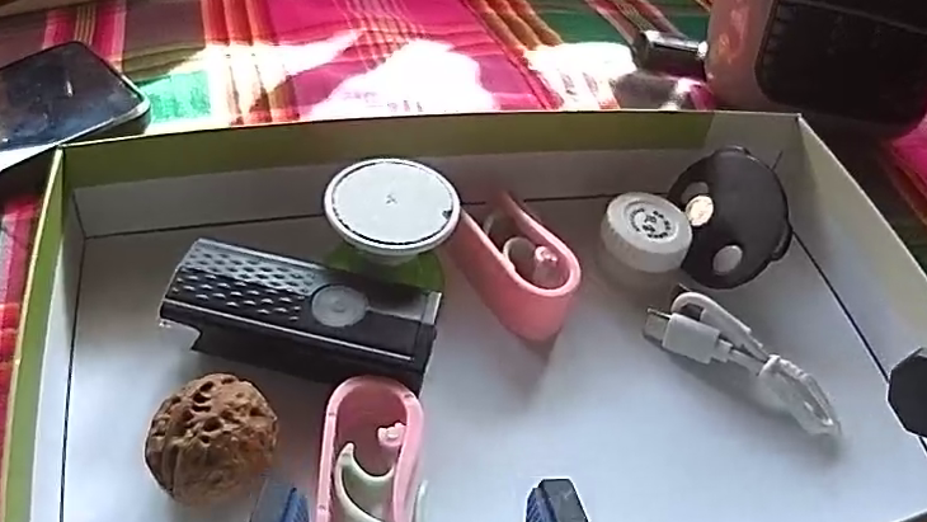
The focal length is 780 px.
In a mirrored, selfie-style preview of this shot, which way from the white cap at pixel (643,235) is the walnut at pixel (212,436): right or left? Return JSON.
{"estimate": "right"}
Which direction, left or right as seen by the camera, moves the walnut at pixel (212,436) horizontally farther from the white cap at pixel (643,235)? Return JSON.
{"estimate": "left"}
